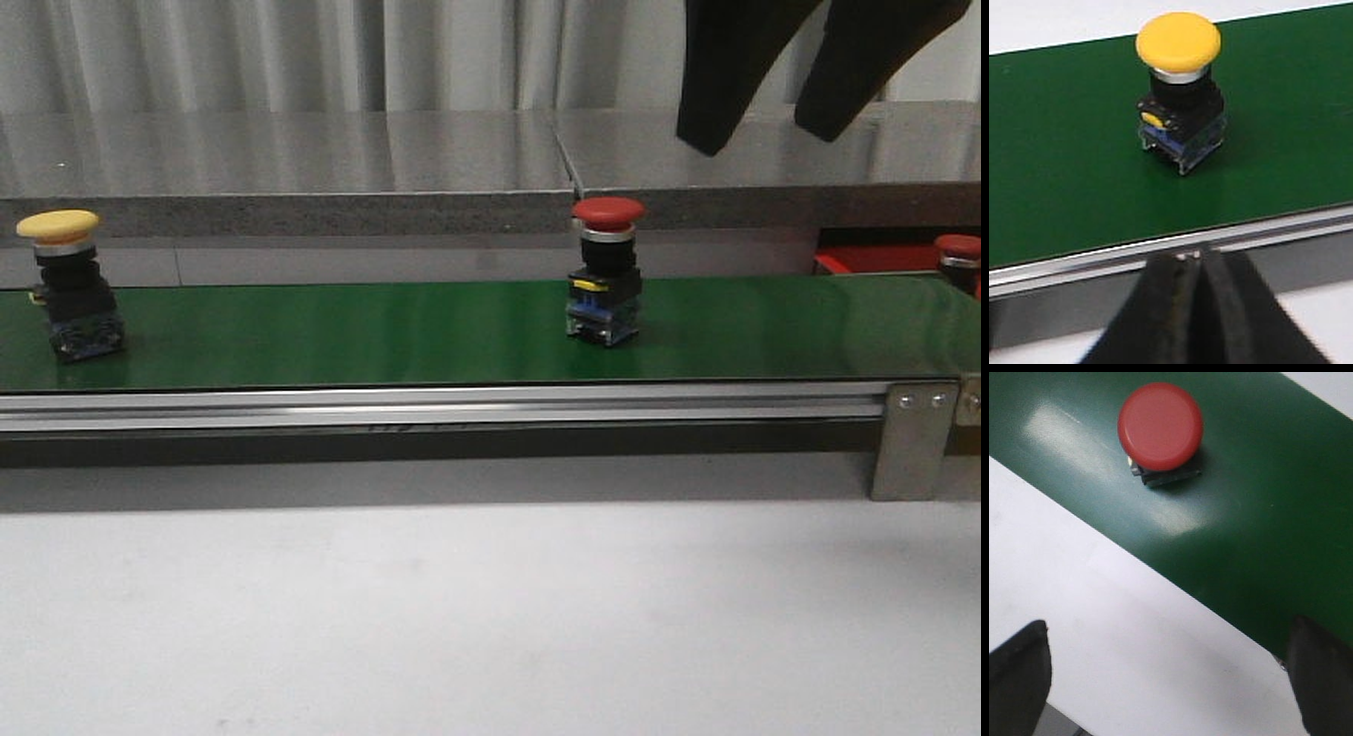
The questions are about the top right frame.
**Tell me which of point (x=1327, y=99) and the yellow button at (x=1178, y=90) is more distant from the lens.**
point (x=1327, y=99)

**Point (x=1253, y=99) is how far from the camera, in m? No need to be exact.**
0.41

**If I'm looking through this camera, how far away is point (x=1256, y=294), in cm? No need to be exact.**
10

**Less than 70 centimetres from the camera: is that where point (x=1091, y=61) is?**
yes

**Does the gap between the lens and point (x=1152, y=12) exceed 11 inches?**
yes

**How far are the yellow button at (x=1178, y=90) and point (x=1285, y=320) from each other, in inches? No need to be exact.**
9

